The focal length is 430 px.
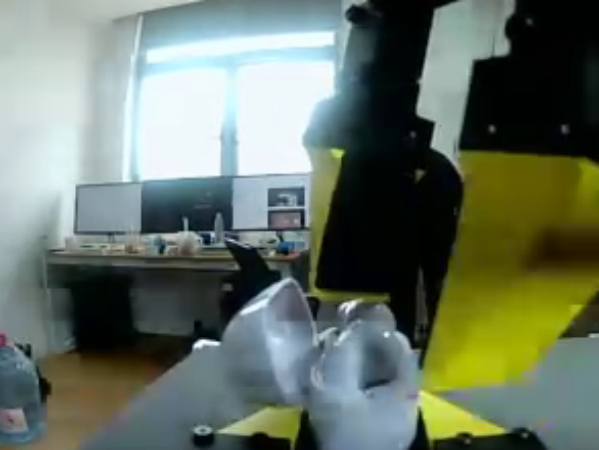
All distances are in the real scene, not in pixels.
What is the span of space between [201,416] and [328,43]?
9.486 ft

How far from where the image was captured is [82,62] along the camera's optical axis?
2847 millimetres

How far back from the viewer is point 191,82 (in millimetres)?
3121

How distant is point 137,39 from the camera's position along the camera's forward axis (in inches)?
120.92

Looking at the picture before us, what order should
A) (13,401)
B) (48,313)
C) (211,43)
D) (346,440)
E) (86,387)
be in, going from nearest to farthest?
1. (346,440)
2. (13,401)
3. (86,387)
4. (48,313)
5. (211,43)

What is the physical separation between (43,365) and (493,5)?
12.584 feet

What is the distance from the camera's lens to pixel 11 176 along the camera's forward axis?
2.250 metres

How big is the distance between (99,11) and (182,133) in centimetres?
124.5

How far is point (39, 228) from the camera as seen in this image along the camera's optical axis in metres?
2.515

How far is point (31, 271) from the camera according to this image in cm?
241.9

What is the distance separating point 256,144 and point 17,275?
1.890 m

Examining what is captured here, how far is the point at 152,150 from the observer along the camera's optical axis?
3.185m

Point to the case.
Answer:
[346,391]

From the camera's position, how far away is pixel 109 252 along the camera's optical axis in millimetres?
2439

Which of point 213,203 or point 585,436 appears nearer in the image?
point 585,436

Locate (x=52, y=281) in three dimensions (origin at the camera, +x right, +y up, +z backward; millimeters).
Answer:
(-1717, -370, -2596)

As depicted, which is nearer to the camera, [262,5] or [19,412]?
[19,412]

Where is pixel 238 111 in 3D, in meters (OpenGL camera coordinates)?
(-0.462, 0.826, -3.065)
